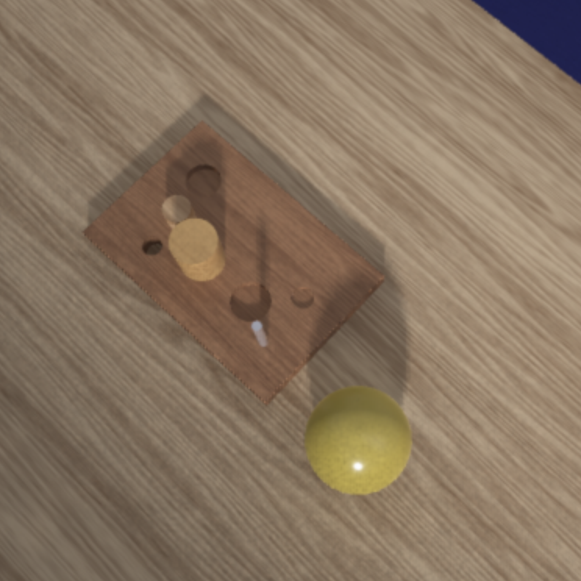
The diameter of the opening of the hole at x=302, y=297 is 0.015 m.
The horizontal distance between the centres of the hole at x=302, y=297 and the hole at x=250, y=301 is 0.036 m.
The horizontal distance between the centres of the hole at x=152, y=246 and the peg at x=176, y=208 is 0.028 m.
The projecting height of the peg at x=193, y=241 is 0.035 m.
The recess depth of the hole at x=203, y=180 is 0.008 m.
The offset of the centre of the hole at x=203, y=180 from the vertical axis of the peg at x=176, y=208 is 0.032 m.
